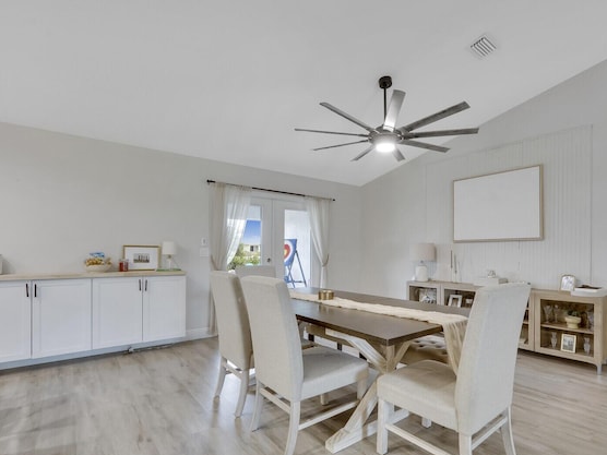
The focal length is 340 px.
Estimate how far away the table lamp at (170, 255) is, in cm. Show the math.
Edge pixels: (168, 241), (169, 270)
Physical span ≈ 35.9 cm
Apparent span = √((169 − 168)² + (270 − 241)²) = 29 px
Depth = focal length × physical span ÷ apparent span = 340 × 35.9 ÷ 29 = 420.9 cm
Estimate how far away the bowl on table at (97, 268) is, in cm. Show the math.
Edge pixels: (85, 269), (111, 267)
Physical span ≈ 28.0 cm
Apparent span = √((111 − 85)² + (269 − 267)²) = 26 px
Depth = focal length × physical span ÷ apparent span = 340 × 28.0 ÷ 26 = 366.2 cm
